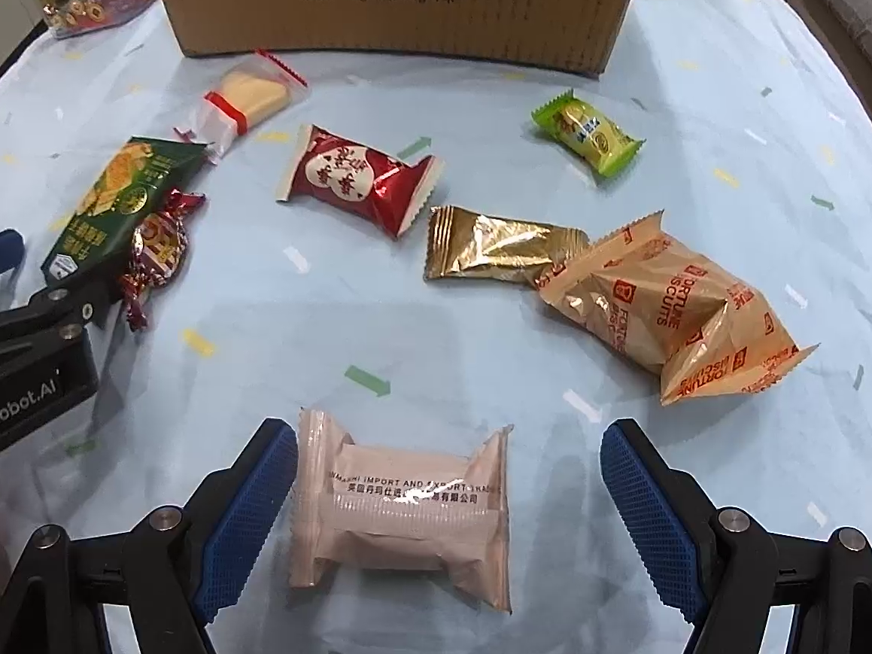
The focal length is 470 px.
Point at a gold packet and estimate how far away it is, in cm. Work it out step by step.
Position in the image: (496, 244)
Edges: (427, 241), (581, 251)
Size in pixels = sqrt((581 - 427)^2 + (251 - 241)^2) = 154 px
Physical size: about 5.5 cm
Depth = focal length * physical size / size in pixels = 470 * 5.5 / 154 = 16.8 cm
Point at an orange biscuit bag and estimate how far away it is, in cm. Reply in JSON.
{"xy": [669, 311], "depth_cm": 12.2}
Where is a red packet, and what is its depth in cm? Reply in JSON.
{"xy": [360, 176], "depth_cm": 15.5}
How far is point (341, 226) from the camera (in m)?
0.166
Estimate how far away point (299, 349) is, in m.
0.146
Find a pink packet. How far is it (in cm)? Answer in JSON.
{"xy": [402, 515], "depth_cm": 10.1}
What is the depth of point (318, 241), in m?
0.163
